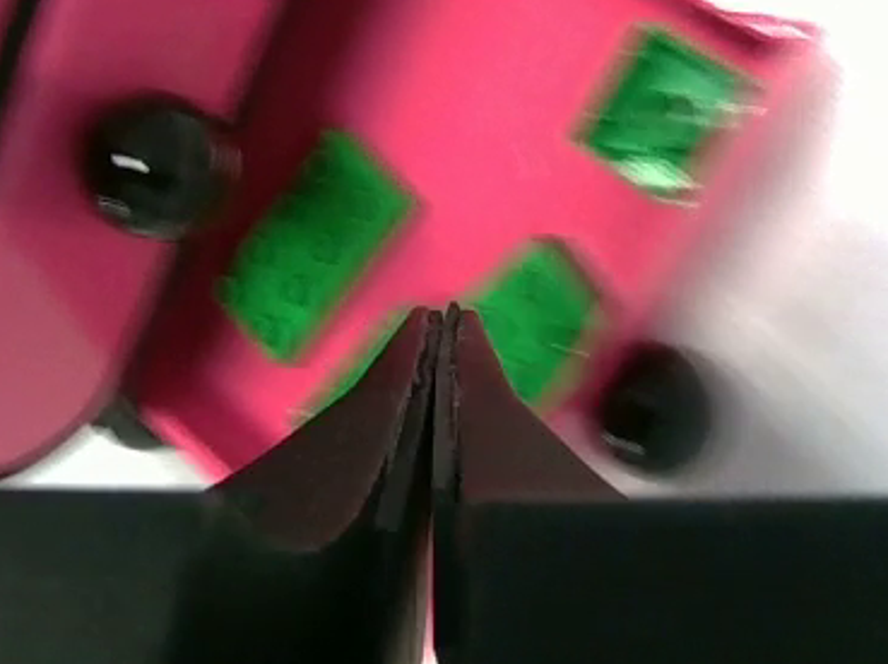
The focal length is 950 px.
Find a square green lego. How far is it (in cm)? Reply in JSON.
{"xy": [330, 224], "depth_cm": 26.4}
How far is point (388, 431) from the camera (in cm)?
9.5
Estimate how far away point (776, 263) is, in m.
0.219
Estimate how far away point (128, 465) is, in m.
0.331
